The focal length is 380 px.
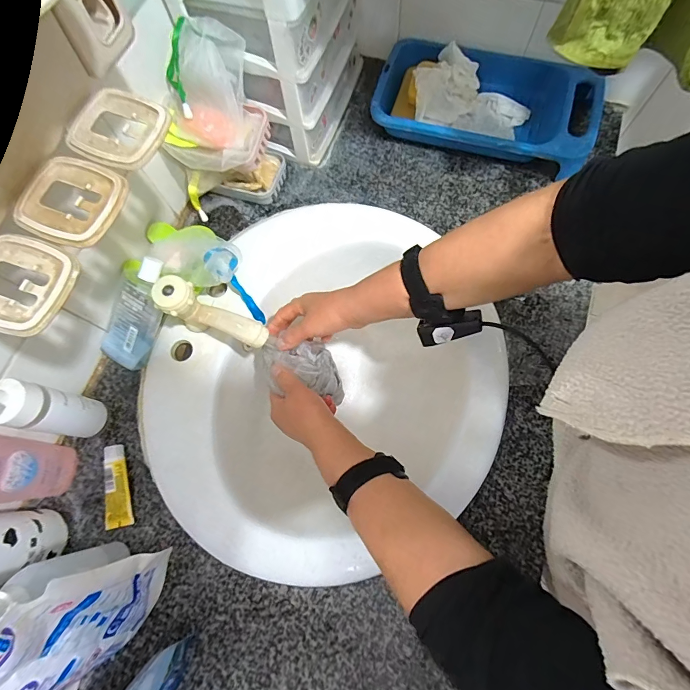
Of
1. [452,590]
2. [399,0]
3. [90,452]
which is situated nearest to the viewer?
[452,590]

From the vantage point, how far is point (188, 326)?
0.507m

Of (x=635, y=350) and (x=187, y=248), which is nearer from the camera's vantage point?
(x=635, y=350)

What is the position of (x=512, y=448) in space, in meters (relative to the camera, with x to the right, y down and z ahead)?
(0.201, 0.124, 0.456)

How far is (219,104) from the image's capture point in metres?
0.471

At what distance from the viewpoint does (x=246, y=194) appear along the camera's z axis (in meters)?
0.578

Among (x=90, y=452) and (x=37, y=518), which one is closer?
(x=37, y=518)

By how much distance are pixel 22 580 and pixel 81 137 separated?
1.223 feet

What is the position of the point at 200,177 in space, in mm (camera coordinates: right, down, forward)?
(-210, -243, 552)

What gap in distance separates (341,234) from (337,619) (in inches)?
18.93

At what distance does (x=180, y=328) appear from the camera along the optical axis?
0.515 meters

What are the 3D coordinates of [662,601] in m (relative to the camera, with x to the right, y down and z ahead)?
(0.133, 0.108, 0.159)

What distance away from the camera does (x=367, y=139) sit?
619 millimetres

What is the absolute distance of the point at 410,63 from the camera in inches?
24.22

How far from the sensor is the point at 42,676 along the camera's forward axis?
0.309 meters

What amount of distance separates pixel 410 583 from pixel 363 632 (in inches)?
6.99

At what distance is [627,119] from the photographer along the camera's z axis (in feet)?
2.015

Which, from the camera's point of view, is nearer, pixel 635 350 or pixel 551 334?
pixel 635 350

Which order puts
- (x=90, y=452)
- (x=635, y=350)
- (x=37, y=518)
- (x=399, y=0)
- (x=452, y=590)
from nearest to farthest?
(x=635, y=350) < (x=452, y=590) < (x=37, y=518) < (x=90, y=452) < (x=399, y=0)

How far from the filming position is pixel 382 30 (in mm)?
640

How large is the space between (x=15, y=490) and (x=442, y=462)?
0.469 m

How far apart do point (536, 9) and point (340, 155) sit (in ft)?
1.100

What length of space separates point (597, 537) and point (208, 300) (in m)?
0.481
